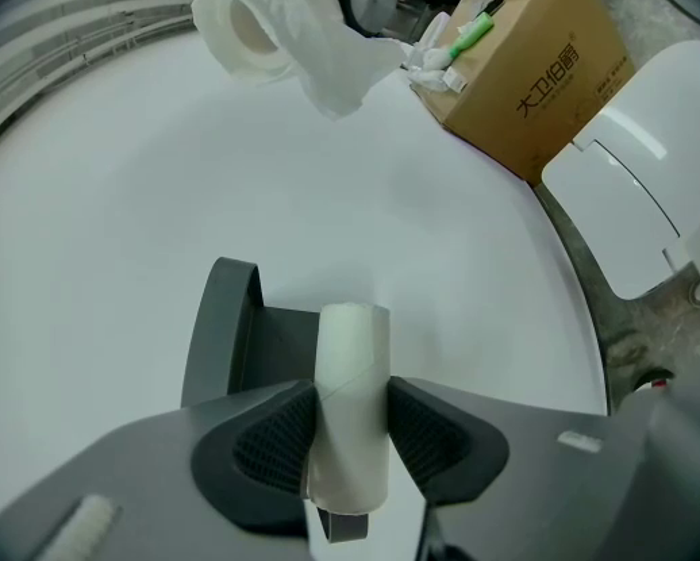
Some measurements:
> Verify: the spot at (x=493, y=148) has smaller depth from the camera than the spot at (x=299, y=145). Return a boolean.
false
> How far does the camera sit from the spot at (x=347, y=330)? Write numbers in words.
four inches
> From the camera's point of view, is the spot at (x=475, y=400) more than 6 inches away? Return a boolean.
false
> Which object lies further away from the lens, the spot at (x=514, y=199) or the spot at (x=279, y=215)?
the spot at (x=514, y=199)
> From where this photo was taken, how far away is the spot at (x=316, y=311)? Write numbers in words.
seven inches
